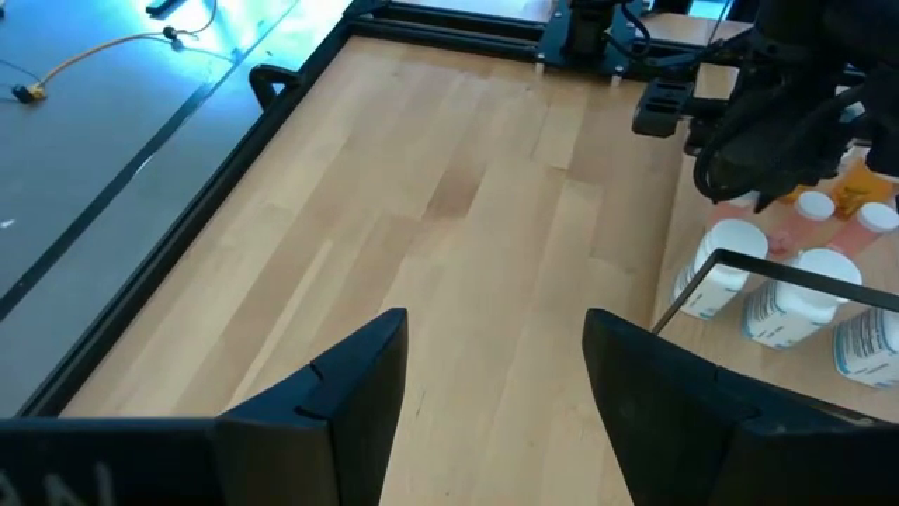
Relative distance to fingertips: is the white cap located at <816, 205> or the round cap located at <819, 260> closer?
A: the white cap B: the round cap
B

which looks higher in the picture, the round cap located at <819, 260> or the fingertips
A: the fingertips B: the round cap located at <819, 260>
B

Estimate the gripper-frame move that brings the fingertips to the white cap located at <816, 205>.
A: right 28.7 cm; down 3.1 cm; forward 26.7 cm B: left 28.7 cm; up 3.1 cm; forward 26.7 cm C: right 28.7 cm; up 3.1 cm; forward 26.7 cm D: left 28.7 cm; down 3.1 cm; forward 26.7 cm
A

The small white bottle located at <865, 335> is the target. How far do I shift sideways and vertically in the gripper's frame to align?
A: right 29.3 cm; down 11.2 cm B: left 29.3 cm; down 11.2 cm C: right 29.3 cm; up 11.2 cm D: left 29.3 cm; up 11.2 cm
A

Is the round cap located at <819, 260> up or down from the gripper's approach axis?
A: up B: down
B

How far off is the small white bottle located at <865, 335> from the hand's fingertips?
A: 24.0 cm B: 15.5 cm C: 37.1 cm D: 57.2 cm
C

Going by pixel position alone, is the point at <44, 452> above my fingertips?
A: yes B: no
B

